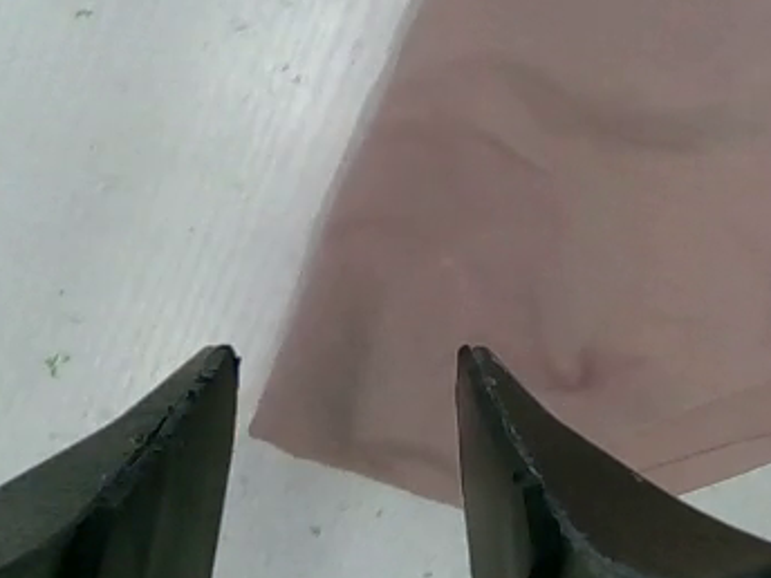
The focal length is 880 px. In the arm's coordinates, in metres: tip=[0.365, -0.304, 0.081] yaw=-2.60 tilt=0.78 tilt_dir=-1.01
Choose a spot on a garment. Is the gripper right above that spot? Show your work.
Garment: pixel (729, 142)
Spot straight below the gripper: (365, 297)
Gap right in the image ~ 0.089 m
Gap up in the image ~ 0.039 m
Image right, in the arm's axes = (cos(yaw), sin(yaw)) = (cos(-2.60), sin(-2.60)) = (-0.857, -0.516)
Image up, in the arm's axes = (-sin(yaw), cos(yaw)) = (0.516, -0.857)
Move = gap right * image right + gap up * image up = 0.089 * (-0.857, -0.516) + 0.039 * (0.516, -0.857) = (-0.056, -0.079) m
Goal = tip + move = (0.365, -0.304) + (-0.056, -0.079) = (0.309, -0.383) m
Length of the move = sqrt((-0.056)**2 + (-0.079)**2) = 0.097 m
Lined up (within 0.02 m)? 0.097 >= 0.02, so no
